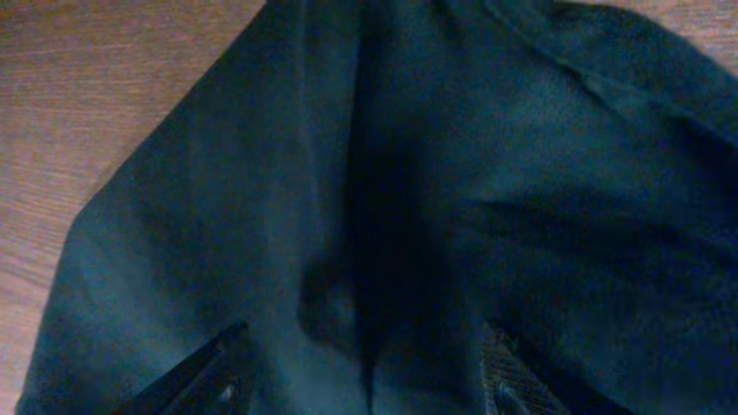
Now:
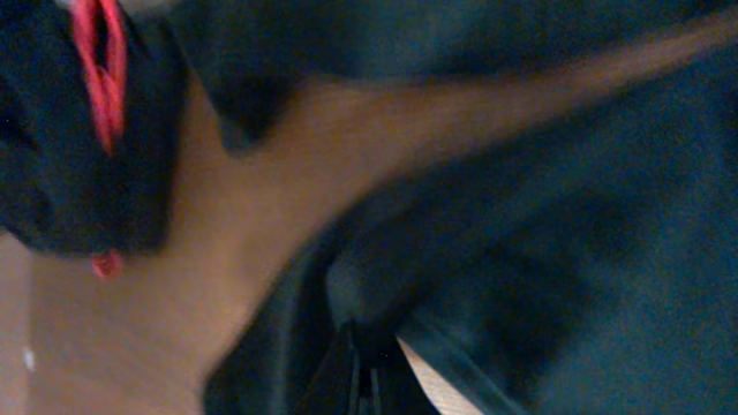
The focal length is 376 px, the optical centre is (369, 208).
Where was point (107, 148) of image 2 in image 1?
out of view
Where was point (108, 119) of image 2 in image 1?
out of view
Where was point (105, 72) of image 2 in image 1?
out of view
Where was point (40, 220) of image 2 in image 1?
out of view
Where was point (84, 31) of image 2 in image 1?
out of view
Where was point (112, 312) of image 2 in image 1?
out of view
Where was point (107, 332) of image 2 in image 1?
out of view
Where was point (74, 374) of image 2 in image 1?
out of view
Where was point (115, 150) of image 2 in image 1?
out of view
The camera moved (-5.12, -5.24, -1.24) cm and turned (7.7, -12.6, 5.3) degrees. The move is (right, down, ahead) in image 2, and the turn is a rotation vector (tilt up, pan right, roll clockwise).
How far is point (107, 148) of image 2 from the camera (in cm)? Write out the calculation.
Match in image 1: out of view, so can't triangulate
Depth by eye ≈ 26.1 cm
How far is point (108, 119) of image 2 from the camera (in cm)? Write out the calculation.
Match in image 1: out of view, so can't triangulate
Depth by eye ≈ 26.1 cm
